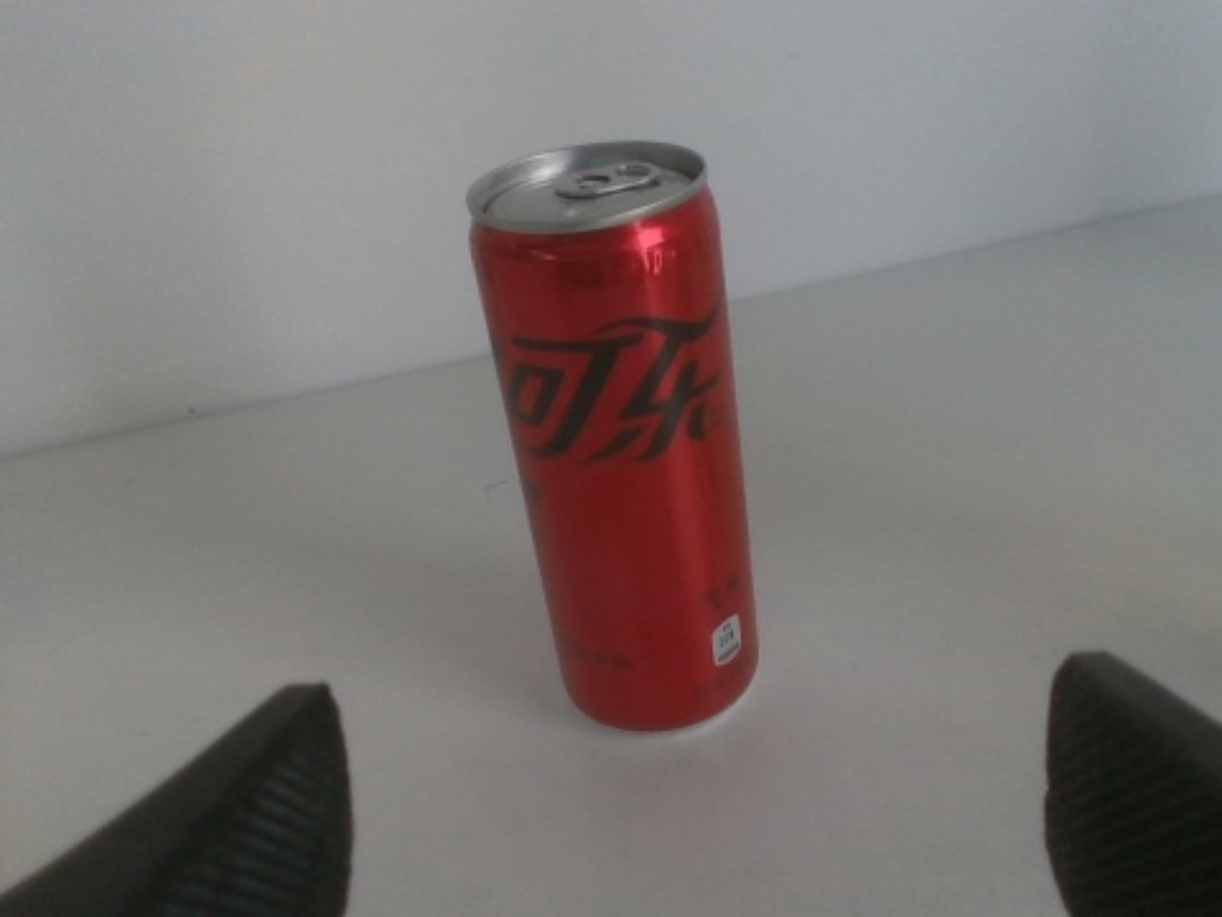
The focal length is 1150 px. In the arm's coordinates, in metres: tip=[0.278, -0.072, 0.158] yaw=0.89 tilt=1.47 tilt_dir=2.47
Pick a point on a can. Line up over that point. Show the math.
Can: at (630, 459)
Going straight down, the gripper lands: below the picture
Gap right in the picture ≈ -0.016 m
Gap up in the picture ≈ 0.137 m
Picture right, in the arm's axes = (cos(yaw), sin(yaw)) = (cos(0.89), sin(0.89)) = (0.629, 0.777)
Picture up, in the arm's axes = (-sin(yaw), cos(yaw)) = (-0.777, 0.629)
Move = gap right × picture right + gap up × picture up = -0.016 × (0.629, 0.777) + 0.137 × (-0.777, 0.629) = (-0.117, 0.074) m
Target = tip + move = (0.278, -0.072) + (-0.117, 0.074) = (0.161, 0.002) m
Length of the move = √((-0.117)² + 0.074²) = 0.138 m
Lined up to begin with (within 0.02 m)? 0.138 ≥ 0.02, so no
